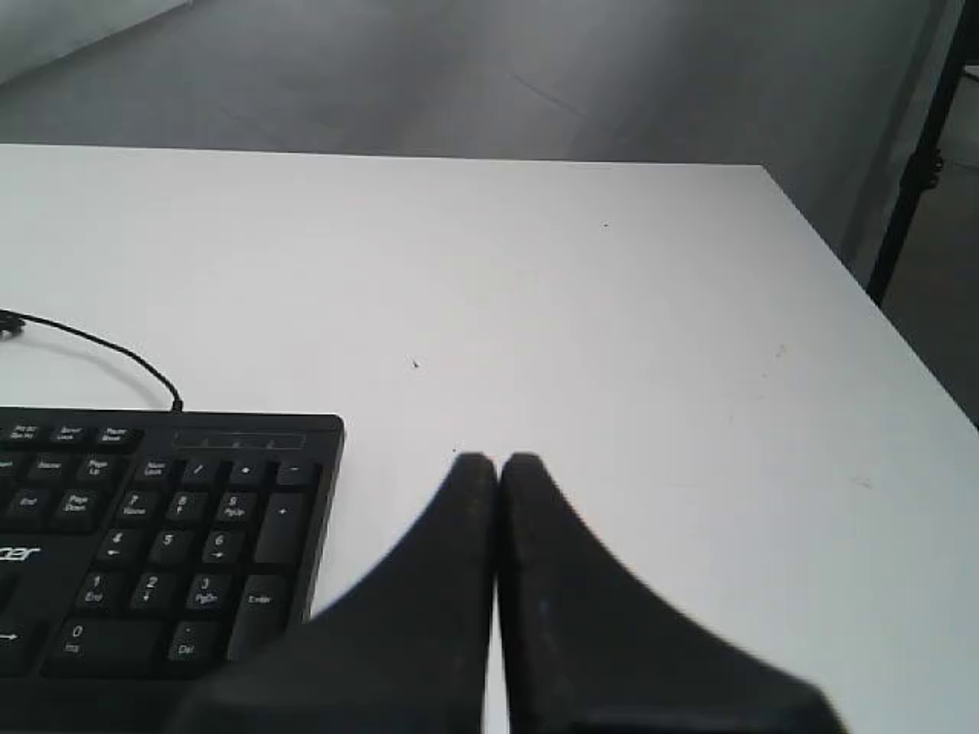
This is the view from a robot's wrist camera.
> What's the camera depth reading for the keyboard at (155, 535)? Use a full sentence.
Looking through the camera, the keyboard at (155, 535) is about 29.5 centimetres away.
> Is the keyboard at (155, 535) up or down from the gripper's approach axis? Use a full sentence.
To aim directly at the keyboard at (155, 535), the end effector must shift, in its own frame, down.
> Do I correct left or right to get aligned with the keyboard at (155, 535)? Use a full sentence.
With the gripper as reference, the keyboard at (155, 535) sits to the left.
